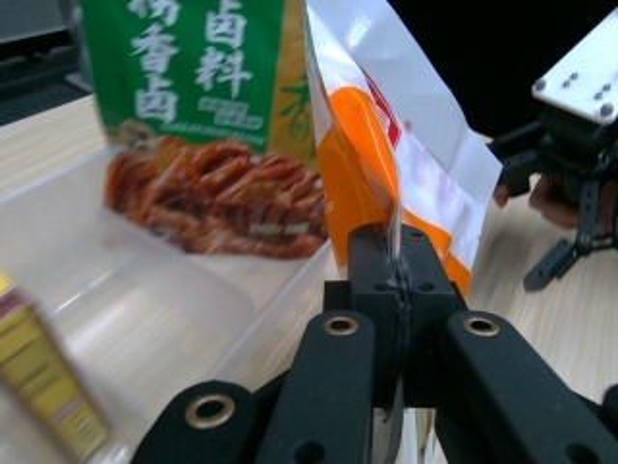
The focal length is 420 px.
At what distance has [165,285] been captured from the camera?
0.294 meters

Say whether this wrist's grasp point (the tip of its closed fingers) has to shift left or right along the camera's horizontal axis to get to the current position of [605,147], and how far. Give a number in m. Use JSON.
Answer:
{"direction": "right", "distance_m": 0.176}

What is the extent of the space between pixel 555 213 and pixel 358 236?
270mm

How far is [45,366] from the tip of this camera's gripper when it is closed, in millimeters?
148

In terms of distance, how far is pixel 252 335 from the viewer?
24.9 cm

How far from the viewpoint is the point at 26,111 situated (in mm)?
1612

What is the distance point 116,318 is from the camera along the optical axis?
0.296 meters

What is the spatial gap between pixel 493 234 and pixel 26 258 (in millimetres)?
376

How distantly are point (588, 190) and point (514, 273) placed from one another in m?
0.120

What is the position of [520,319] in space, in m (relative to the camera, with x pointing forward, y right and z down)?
(0.326, 0.172, 0.072)

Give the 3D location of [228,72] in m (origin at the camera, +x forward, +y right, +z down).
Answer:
(0.244, -0.046, -0.092)

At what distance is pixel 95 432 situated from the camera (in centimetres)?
22.4

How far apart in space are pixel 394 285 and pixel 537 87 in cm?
24.1

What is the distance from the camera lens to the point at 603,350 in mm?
313

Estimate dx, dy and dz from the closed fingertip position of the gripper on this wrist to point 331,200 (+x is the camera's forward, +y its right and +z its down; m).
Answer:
(0.020, -0.014, -0.016)

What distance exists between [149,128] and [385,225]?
193mm

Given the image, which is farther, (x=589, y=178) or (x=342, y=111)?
(x=589, y=178)

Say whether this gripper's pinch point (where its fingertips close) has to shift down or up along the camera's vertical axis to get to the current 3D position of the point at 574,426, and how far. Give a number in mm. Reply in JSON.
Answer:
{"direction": "down", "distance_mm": 17}

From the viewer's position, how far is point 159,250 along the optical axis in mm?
268

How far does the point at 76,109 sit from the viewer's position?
48.7cm

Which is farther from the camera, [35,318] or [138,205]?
[138,205]

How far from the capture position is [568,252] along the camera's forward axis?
0.253 m

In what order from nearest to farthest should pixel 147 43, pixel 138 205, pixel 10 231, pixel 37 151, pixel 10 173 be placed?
pixel 147 43
pixel 10 231
pixel 138 205
pixel 10 173
pixel 37 151

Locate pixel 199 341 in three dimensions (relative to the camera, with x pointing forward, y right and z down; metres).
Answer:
(0.289, -0.073, 0.074)

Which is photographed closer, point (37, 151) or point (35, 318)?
point (35, 318)

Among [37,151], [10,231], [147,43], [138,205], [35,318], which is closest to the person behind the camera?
[35,318]

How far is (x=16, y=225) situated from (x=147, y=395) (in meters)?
0.124
